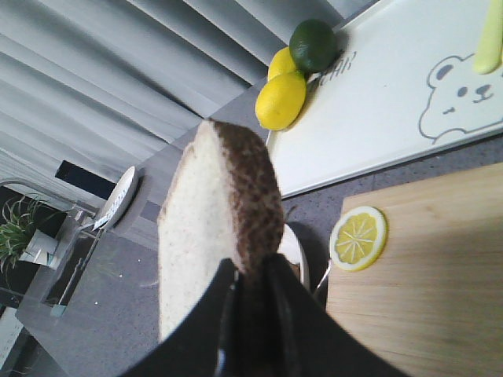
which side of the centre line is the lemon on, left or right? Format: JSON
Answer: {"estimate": "right"}
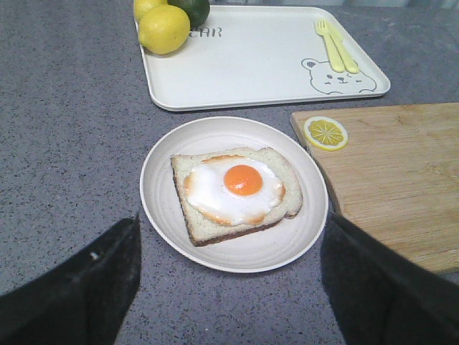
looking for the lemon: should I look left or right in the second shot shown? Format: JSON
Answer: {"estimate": "right"}
